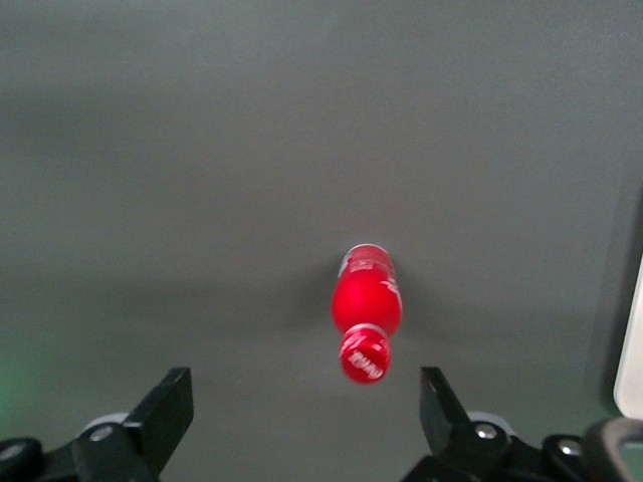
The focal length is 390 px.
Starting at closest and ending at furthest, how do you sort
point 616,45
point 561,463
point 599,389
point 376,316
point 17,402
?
point 561,463, point 376,316, point 616,45, point 599,389, point 17,402

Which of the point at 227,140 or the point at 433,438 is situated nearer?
the point at 433,438

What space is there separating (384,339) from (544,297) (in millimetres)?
247

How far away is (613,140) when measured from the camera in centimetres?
34.6

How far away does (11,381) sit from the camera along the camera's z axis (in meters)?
0.452

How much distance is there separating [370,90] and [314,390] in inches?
12.31

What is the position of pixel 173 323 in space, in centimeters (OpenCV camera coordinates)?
(-16.6, 9.0, 42.0)

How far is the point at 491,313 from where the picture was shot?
38.8cm

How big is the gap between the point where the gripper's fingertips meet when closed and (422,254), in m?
0.254

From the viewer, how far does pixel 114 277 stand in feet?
1.361

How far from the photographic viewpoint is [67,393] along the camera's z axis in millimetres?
449

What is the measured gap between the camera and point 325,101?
0.361 meters

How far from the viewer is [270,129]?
37.0 centimetres

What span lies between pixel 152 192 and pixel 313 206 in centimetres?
16.6

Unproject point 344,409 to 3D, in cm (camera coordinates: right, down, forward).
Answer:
(2.0, 18.4, 42.3)

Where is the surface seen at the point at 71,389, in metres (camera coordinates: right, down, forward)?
(-0.297, 0.173, 0.448)

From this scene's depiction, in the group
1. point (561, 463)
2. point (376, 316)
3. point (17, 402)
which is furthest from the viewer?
point (17, 402)

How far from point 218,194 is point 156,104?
0.342ft

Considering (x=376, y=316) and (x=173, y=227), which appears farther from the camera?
(x=173, y=227)

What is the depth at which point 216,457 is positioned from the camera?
17.69 inches

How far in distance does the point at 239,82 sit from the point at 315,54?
0.076 meters

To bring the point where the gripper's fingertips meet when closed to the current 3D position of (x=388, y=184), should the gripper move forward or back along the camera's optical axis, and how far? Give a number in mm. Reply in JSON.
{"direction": "forward", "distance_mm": 217}

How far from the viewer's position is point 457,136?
0.357 metres

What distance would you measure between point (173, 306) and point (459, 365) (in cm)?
30.9

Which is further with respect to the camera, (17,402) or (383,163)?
(17,402)

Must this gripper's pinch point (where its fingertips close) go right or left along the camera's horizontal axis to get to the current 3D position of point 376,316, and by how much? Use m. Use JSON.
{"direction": "right", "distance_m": 0.042}

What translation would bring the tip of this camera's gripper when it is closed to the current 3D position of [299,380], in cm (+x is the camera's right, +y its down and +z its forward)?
(-1.9, 9.8, 26.5)
